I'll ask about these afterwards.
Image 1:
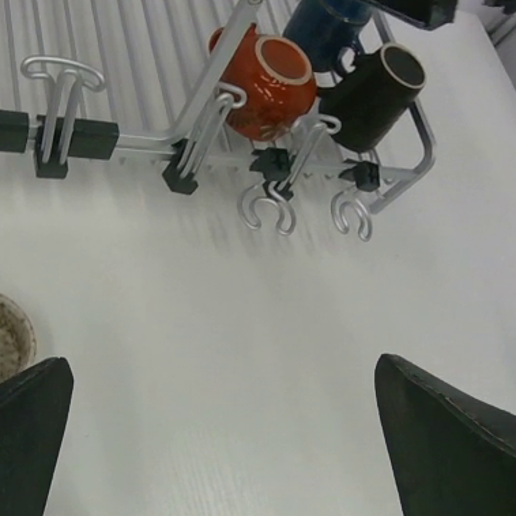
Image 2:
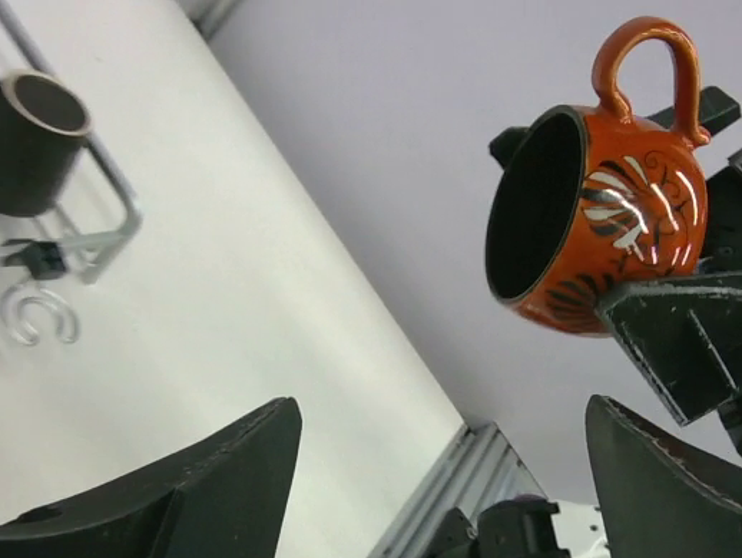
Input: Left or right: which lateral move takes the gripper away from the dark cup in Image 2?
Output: Right
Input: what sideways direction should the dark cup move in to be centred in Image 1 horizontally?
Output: Left
